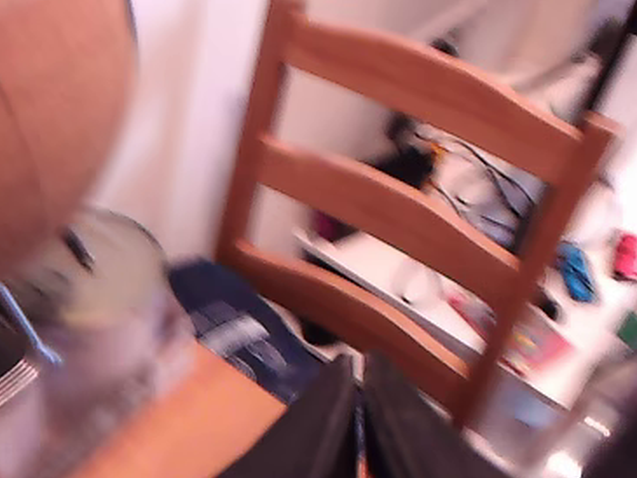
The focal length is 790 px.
Pick the farther one: the spot at [224, 449] or the spot at [346, 407].
the spot at [224, 449]
Is the spot at [430, 459] farther from the camera than the spot at [248, 407], or is it the other way around?
the spot at [248, 407]
Tell me the distance from the viewpoint to the spot at [424, 464].
roughly 9.4 centimeters
dist the spot at [346, 407] to the spot at [224, 449]?
roughly 45.9 centimeters
How far is it from the spot at [430, 459] over to the spot at [424, 464]?
roughly 0.1 centimeters
